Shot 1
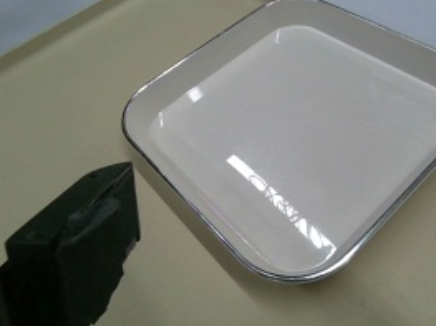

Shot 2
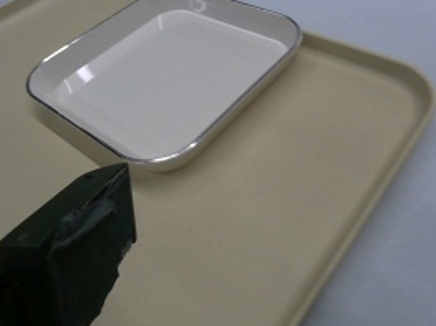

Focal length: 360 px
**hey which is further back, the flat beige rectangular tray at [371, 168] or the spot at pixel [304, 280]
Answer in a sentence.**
The flat beige rectangular tray at [371, 168] is deeper.

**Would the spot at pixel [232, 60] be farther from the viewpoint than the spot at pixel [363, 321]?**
yes

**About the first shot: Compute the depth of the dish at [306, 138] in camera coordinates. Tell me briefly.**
Looks like 19.3 centimeters.

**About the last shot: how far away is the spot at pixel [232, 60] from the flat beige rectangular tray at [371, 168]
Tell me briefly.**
Roughly 12.9 centimeters in a straight line.

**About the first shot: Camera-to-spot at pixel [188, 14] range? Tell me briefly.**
29.0 centimeters, roughly.

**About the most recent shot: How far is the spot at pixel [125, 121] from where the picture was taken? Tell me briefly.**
24.4 centimeters or so.

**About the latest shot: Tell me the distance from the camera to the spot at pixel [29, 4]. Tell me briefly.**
Maybe 36.9 centimeters.

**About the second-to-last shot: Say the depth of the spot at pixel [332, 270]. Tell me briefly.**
Looks like 14.0 centimeters.

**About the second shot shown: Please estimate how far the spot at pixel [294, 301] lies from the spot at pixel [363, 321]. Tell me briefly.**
Estimated: 2.9 centimeters.

